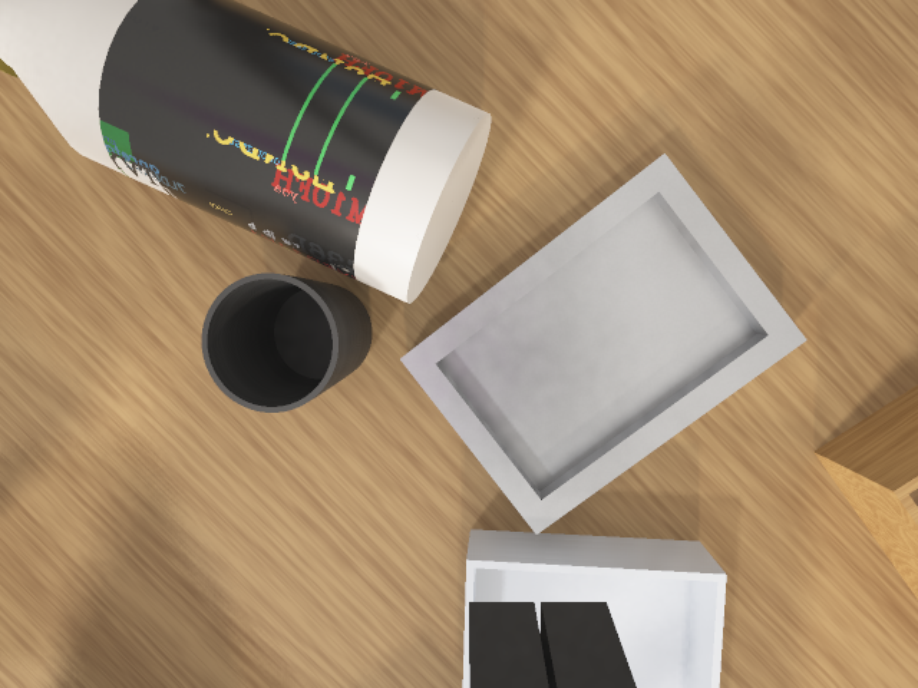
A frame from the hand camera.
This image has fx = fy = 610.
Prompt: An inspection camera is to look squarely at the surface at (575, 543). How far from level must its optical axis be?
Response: 0 deg

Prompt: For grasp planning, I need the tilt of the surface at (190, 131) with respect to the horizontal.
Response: 21 deg

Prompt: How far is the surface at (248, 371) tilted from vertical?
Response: 2 deg

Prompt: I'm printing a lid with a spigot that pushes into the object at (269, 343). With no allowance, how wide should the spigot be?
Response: 3.2 cm

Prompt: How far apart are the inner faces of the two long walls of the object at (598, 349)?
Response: 5.2 cm

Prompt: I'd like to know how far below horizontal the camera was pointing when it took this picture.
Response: 84 deg

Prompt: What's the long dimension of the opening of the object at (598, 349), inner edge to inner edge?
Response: 8.1 cm

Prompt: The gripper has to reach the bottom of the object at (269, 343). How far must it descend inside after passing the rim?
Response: 4.2 cm

